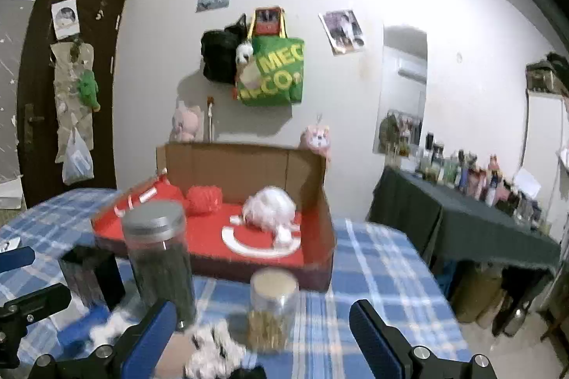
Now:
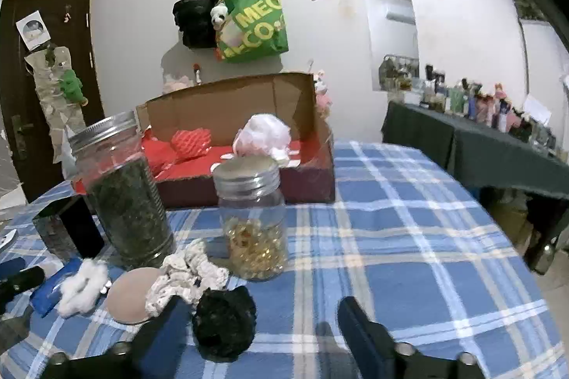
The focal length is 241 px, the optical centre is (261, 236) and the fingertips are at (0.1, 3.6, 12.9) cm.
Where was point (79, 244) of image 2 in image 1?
[106, 295]
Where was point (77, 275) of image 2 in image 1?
[107, 325]
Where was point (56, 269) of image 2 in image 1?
[79, 310]
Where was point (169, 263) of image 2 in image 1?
[199, 336]
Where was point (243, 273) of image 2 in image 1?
[255, 349]
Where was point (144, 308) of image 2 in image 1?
[184, 373]
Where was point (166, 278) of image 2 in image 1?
[199, 349]
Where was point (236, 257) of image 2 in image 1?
[252, 338]
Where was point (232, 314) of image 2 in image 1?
out of view
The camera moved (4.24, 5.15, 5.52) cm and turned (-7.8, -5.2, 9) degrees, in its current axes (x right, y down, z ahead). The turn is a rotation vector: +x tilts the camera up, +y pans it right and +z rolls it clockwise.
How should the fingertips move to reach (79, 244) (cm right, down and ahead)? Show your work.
In image 1: (106, 295)
Lens distortion: too large to triangulate
Depth ≈ 19.4 cm
Right of the camera ≈ -18.6 cm
Down from the camera ≈ 0.9 cm
Offset = (right, down, depth) - fingertips = (-18.6, 0.9, 19.4) - (0.1, 3.6, 12.9) = (-18.7, -2.7, 6.5) cm
Between the fingers? no
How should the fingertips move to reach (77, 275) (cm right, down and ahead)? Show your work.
In image 1: (107, 325)
Lens distortion: too large to triangulate
Depth ≈ 17.3 cm
Right of the camera ≈ -17.1 cm
Down from the camera ≈ 3.6 cm
Offset = (right, down, depth) - fingertips = (-17.1, 3.6, 17.3) - (0.1, 3.6, 12.9) = (-17.2, 0.0, 4.4) cm
Between the fingers? no
